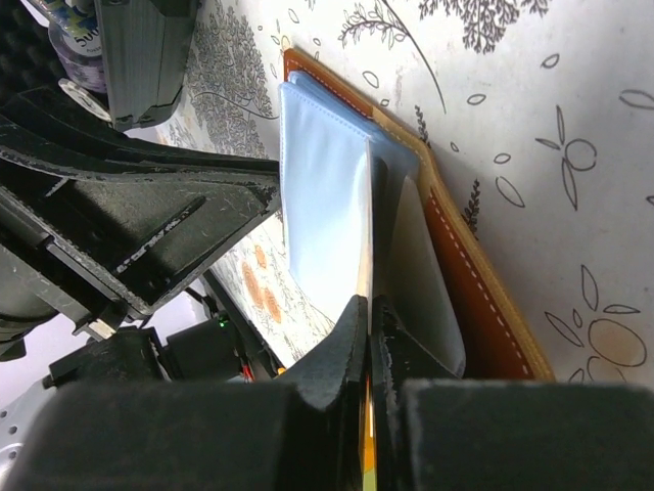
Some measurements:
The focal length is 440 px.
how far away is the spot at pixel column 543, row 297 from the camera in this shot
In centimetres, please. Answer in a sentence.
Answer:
Measured from the camera, the spot at pixel column 543, row 297 is 10.3 centimetres away.
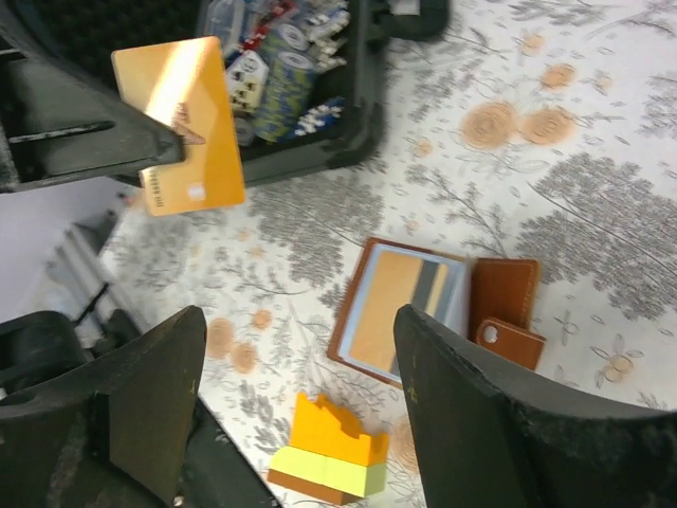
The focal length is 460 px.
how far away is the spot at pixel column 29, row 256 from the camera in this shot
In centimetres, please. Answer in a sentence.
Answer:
Measured from the camera, the spot at pixel column 29, row 256 is 63.0 centimetres away.
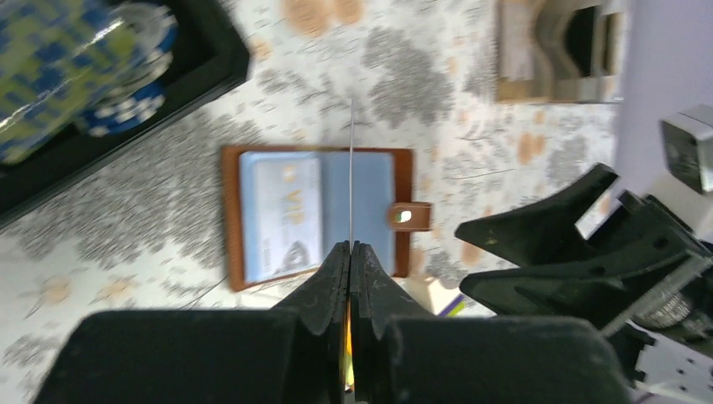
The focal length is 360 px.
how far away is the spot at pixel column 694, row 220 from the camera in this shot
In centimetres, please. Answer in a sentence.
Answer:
Measured from the camera, the spot at pixel column 694, row 220 is 20.8 centimetres away.
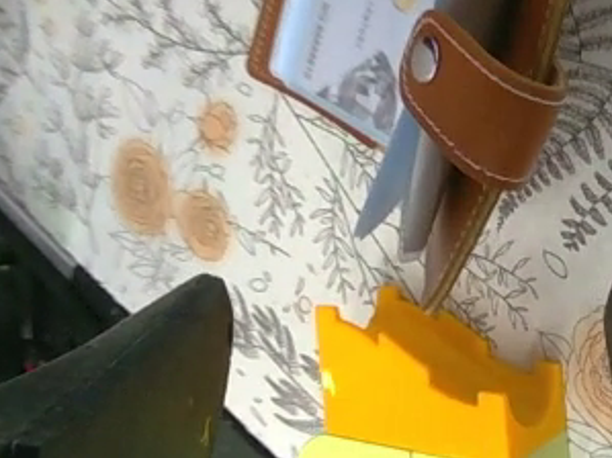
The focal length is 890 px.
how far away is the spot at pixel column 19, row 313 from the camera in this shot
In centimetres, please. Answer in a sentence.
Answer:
Measured from the camera, the spot at pixel column 19, row 313 is 41.7 centimetres away.
